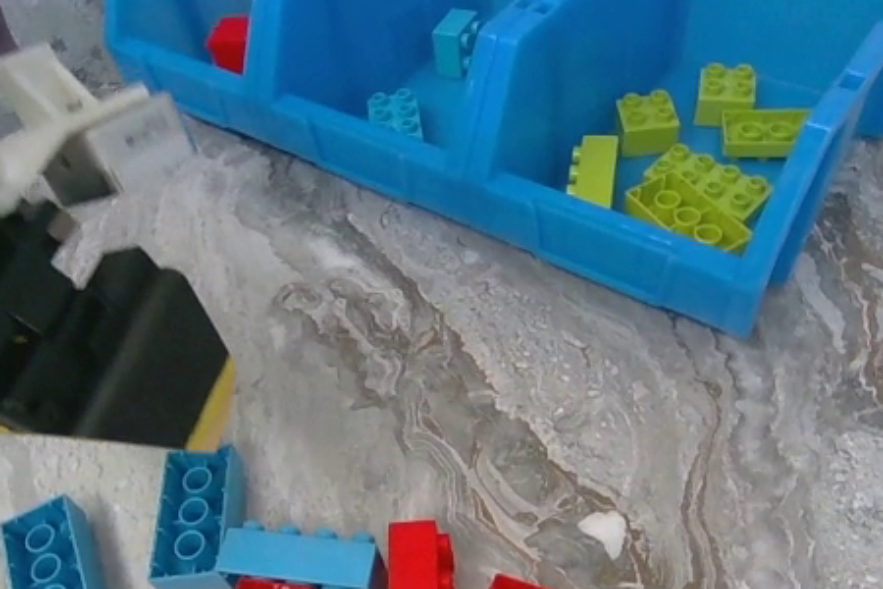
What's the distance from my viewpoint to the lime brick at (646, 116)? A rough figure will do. Close to 45 cm.
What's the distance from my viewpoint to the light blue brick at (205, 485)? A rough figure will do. Close to 34 cm.
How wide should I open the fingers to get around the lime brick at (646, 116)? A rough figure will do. Probably around 3 cm.
